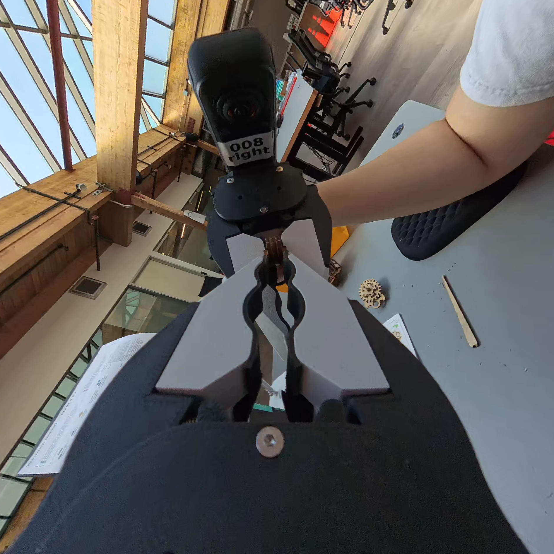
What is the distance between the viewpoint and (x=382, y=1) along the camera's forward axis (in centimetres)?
343.5

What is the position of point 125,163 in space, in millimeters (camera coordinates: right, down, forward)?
(-2695, -2025, 4212)

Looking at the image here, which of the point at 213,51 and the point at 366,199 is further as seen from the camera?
the point at 366,199

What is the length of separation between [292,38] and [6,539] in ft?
20.149

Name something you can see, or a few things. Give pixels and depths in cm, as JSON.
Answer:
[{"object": "pale gear wheel", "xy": [371, 292], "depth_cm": 42.7}, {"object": "loose wooden stick", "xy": [459, 312], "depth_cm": 29.4}]

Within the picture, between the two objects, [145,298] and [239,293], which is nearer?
[239,293]

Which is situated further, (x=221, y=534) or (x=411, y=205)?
(x=411, y=205)

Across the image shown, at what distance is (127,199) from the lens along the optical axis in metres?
4.633

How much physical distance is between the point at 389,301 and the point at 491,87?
0.954 ft

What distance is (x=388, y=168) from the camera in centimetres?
25.7

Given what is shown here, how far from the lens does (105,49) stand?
10.666 feet

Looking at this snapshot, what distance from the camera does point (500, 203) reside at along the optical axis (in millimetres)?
297

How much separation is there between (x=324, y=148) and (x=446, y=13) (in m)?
1.291

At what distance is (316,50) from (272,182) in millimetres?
4049

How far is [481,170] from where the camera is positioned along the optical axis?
0.257 metres

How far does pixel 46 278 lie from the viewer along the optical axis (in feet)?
13.113

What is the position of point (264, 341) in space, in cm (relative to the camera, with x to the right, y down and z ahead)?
(-16.6, 88.2, 320.2)

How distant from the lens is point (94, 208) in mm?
4080
